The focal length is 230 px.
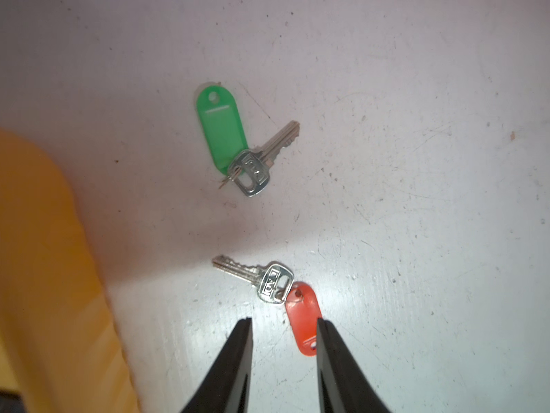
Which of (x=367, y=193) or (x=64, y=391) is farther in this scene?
(x=367, y=193)

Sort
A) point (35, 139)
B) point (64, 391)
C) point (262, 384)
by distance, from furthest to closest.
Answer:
1. point (262, 384)
2. point (35, 139)
3. point (64, 391)

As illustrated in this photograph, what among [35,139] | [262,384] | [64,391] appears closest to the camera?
[64,391]

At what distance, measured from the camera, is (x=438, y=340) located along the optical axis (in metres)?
0.18

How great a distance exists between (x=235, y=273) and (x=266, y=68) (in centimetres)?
11.8

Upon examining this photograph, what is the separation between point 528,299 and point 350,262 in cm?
17.6

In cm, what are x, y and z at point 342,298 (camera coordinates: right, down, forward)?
(4.8, 6.1, 16.2)

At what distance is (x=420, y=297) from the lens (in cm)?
17.4

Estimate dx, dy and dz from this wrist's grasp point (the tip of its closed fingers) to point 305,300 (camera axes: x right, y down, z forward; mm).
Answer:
(17, 10, 59)

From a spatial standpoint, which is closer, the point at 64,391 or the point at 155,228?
the point at 64,391

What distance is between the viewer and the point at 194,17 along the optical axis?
0.422 ft

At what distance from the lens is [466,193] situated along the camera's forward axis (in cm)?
17.2

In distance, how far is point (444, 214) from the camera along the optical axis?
17.1cm

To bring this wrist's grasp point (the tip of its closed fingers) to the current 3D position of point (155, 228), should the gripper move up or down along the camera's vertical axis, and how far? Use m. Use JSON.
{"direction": "up", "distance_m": 0.038}

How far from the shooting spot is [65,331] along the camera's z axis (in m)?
0.09

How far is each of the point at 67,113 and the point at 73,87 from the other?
0.042ft

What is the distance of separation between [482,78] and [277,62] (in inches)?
6.13

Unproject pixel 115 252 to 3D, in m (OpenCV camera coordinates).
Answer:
(-0.089, 0.024, 0.133)

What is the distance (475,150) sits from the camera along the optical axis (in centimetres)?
17.0

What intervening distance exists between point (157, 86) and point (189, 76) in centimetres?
1.8

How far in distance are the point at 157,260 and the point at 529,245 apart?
0.29 metres

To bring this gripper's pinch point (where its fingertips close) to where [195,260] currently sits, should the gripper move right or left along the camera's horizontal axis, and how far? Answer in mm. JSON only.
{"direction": "left", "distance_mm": 51}

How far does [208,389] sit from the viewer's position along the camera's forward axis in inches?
2.45

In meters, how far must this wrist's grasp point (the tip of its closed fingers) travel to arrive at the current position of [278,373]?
0.08

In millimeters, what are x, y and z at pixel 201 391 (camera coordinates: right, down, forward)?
(-19, 45, 62)

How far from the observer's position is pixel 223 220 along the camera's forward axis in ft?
0.47

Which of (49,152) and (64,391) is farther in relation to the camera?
(49,152)
